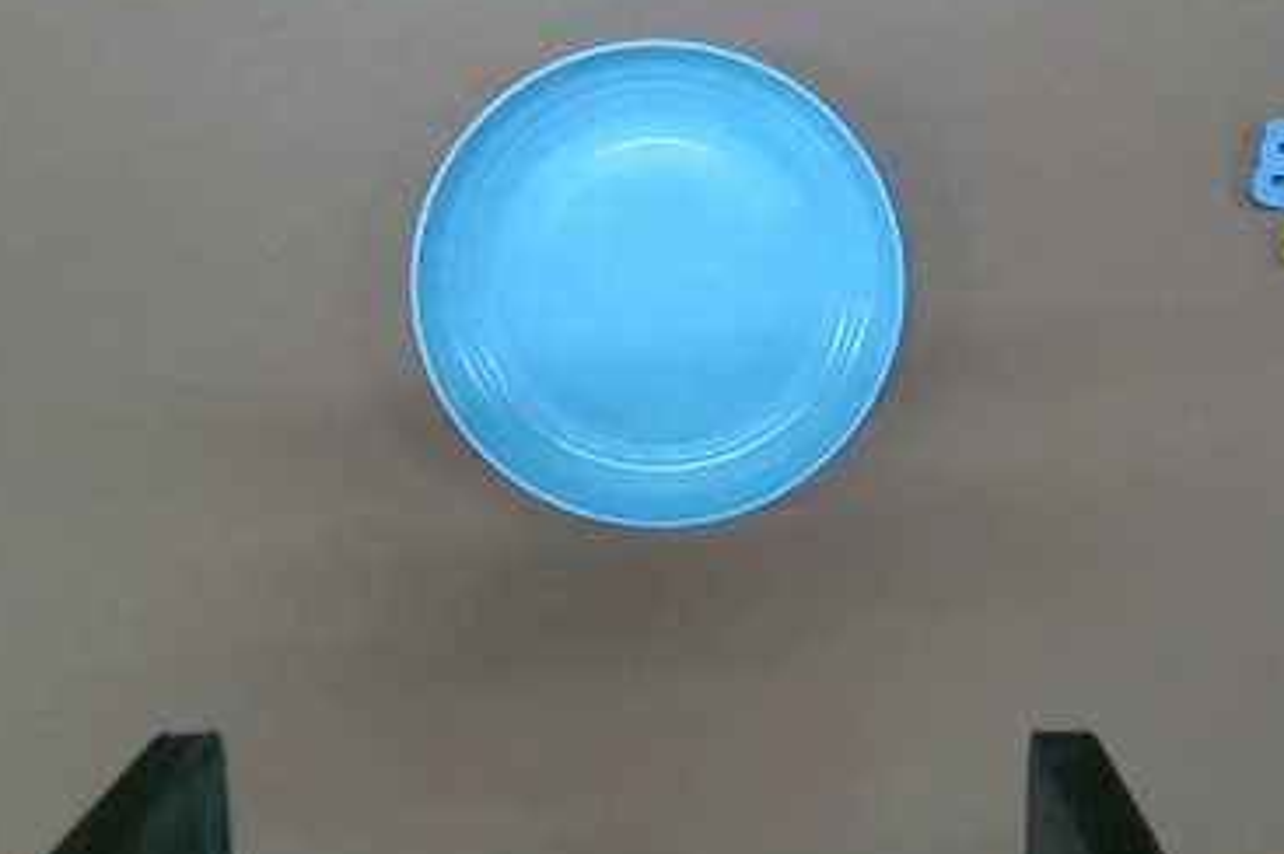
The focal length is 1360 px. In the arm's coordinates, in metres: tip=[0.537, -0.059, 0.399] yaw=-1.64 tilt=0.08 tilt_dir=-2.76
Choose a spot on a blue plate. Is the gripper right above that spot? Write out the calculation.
Blue plate: at (655, 253)
Spot straight below the gripper: (659, 248)
Error right in the picture ≈ -0.002 m
Error up in the picture ≈ -0.002 m
Picture right, in the arm's axes = (cos(yaw), sin(yaw)) = (cos(-1.64), sin(-1.64)) = (-0.069, -0.998)
Picture up, in the arm's axes = (-sin(yaw), cos(yaw)) = (0.998, -0.069)
Move = error right · picture right + error up · picture up = -0.002 · (-0.069, -0.998) + (-0.002) · (0.998, -0.069) = (-0.002, 0.002) m
Target = tip + move = (0.537, -0.059) + (-0.002, 0.002) = (0.535, -0.057) m
Distance to move = √((-0.002)² + 0.002²) = 0.003 m
Lined up (within 0.02 m)? 0.003 < 0.02, so yes
